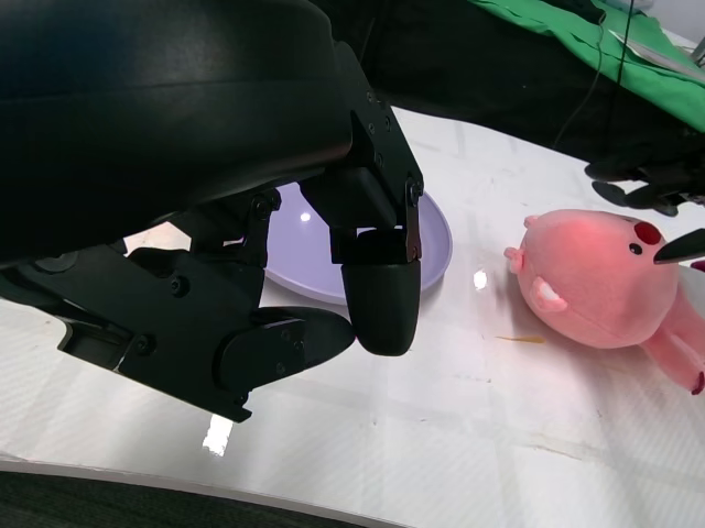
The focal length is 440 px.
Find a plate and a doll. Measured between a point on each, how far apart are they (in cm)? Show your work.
Plate: at (435, 235), depth ≈ 39.2 cm
Doll: at (600, 281), depth ≈ 30.3 cm
Offset in the image plane ≈ 10.7 cm
Depth offset = 39.2 - 30.3 = 8.9 cm
Straight-line distance = √(offset in the image plane² + depth offset²) = √(10.7² + 8.9²) = 13.9 cm
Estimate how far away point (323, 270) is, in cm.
33.1
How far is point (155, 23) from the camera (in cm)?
5.3
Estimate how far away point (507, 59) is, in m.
0.717
